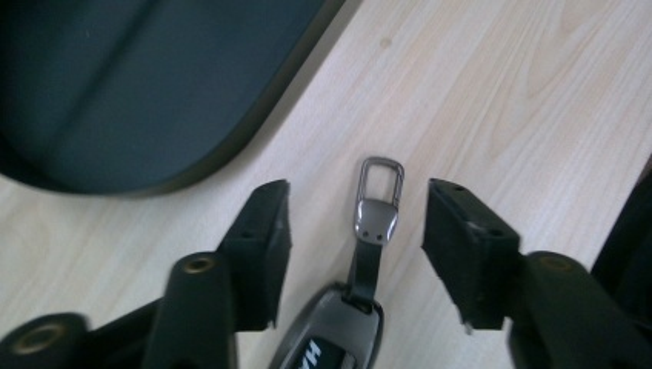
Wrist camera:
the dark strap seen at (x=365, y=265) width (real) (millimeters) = 13
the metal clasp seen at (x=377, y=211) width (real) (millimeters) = 21
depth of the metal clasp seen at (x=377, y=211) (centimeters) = 15.8
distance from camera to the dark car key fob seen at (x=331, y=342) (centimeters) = 14.3
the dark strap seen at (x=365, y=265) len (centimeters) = 2.7
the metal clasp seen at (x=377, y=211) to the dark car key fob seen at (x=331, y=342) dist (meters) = 0.061
